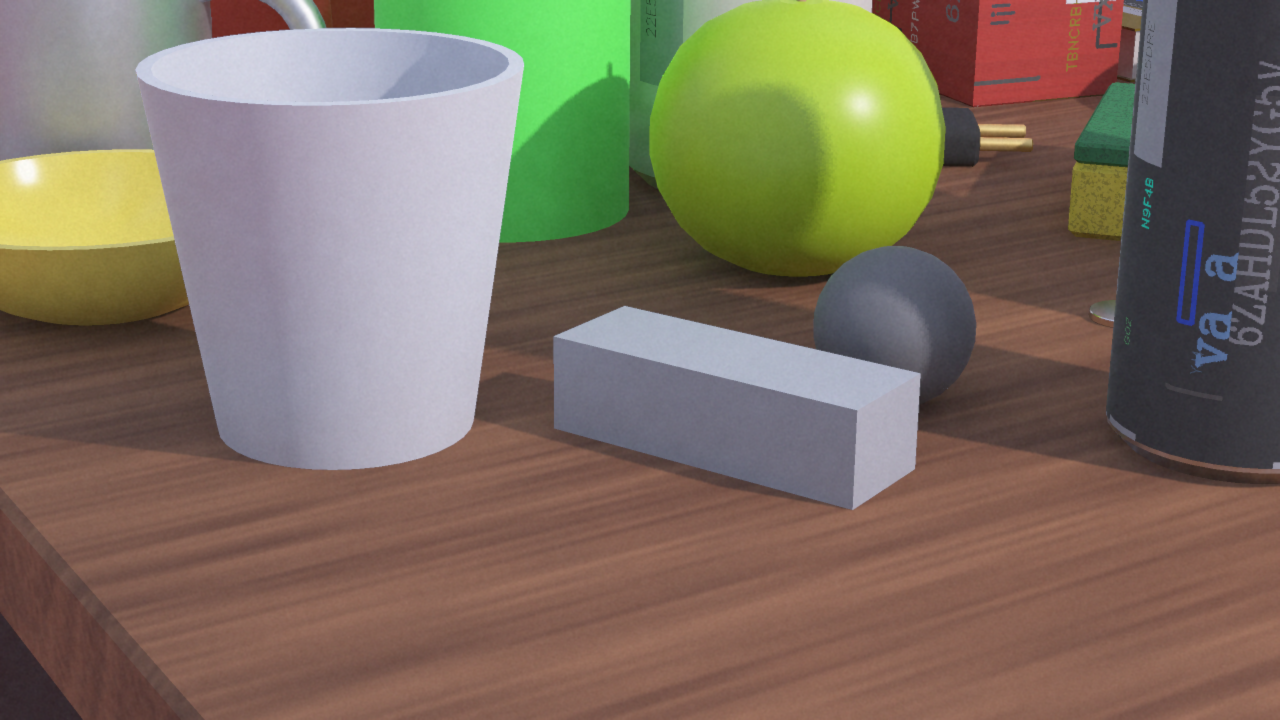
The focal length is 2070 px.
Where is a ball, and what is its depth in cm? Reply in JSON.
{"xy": [899, 315], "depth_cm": 43.6}
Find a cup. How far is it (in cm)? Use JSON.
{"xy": [336, 231], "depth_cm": 39.6}
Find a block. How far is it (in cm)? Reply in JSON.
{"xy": [738, 404], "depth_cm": 41.3}
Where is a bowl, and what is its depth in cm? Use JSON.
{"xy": [87, 216], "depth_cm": 55.3}
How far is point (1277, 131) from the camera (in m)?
0.390
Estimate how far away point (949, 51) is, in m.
0.752
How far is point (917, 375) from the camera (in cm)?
41.6
